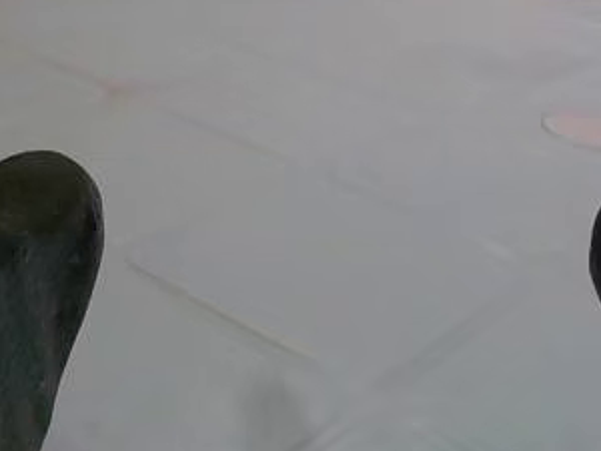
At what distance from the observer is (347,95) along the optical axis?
0.475 meters

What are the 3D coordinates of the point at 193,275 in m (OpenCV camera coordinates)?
(-0.038, 0.017, 0.296)

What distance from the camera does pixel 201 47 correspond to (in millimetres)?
514

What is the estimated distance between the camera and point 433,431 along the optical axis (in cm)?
24.8

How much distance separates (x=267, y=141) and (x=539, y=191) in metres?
0.135

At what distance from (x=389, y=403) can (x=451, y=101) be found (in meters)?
0.279

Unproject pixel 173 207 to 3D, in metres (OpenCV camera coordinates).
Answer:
(-0.052, -0.008, 0.335)

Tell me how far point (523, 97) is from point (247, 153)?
0.218 meters

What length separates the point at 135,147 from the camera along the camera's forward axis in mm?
378

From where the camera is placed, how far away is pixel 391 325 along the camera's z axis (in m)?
0.288

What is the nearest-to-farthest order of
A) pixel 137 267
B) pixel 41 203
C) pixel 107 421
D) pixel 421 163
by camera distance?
pixel 41 203 → pixel 107 421 → pixel 137 267 → pixel 421 163

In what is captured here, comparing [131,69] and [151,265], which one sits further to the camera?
[131,69]

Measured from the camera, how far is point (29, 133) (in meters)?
0.373

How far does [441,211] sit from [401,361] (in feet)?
0.367

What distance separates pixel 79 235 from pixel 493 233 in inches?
11.24

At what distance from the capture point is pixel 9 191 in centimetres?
8.7

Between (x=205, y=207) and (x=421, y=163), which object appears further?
(x=421, y=163)

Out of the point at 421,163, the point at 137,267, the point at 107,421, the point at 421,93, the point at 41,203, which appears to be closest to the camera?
the point at 41,203

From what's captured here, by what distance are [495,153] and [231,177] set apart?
0.150m

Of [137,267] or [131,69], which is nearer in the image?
[137,267]

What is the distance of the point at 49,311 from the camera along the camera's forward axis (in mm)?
85

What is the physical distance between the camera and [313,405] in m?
0.249

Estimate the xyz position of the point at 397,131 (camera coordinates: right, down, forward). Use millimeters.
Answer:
(53, -51, 440)
